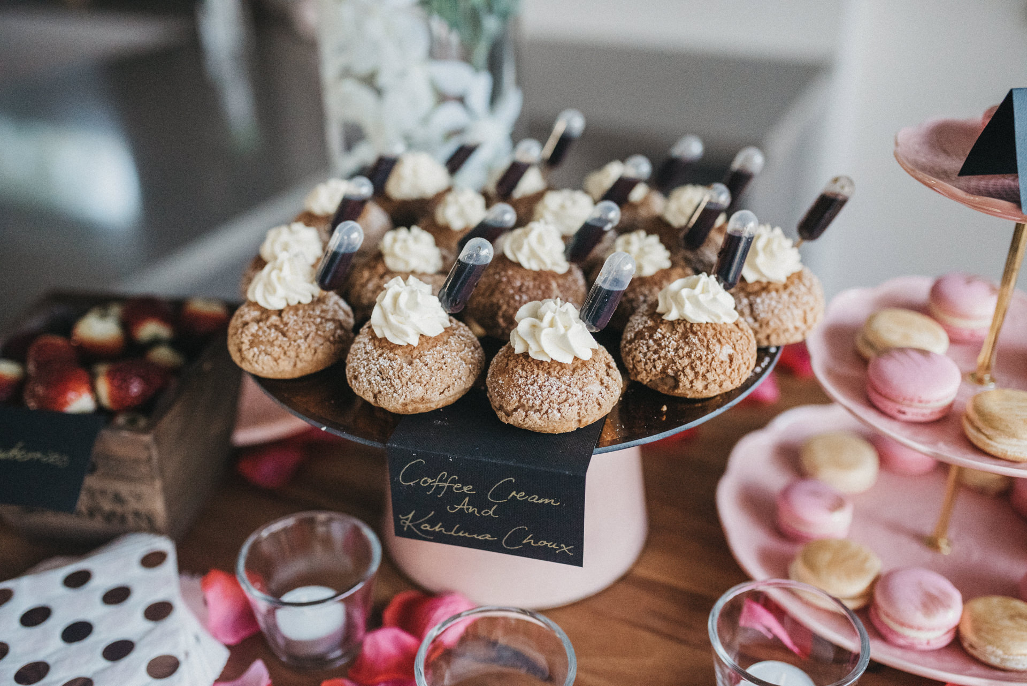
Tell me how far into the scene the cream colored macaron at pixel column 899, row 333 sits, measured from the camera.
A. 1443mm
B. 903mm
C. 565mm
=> C. 565mm
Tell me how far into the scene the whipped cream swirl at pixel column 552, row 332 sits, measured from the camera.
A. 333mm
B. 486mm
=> B. 486mm
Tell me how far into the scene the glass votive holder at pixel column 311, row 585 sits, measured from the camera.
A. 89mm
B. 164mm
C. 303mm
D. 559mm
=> D. 559mm
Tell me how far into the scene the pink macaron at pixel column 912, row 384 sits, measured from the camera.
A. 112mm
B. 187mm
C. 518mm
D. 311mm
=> C. 518mm
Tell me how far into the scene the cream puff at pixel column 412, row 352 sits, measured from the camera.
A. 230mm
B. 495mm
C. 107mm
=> B. 495mm
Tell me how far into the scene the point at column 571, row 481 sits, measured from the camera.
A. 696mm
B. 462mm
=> B. 462mm
